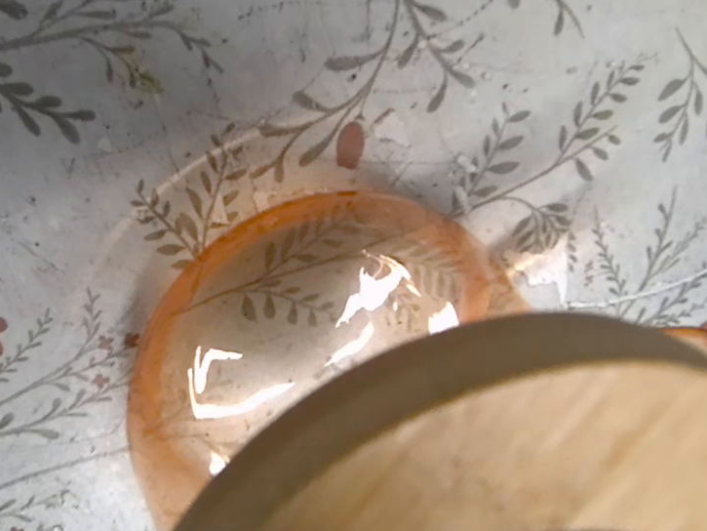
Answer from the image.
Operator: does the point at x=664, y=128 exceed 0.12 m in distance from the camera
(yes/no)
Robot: yes
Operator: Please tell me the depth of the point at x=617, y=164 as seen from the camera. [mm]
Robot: About 192 mm.
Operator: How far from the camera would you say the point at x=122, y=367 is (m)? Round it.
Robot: It's roughly 0.16 m from the lens.
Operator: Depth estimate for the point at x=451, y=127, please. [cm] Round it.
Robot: I'd estimate 17 cm.
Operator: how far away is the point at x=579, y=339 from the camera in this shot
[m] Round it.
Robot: I'd say 0.08 m.
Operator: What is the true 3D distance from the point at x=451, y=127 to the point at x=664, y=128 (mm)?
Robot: Straight line: 60 mm.
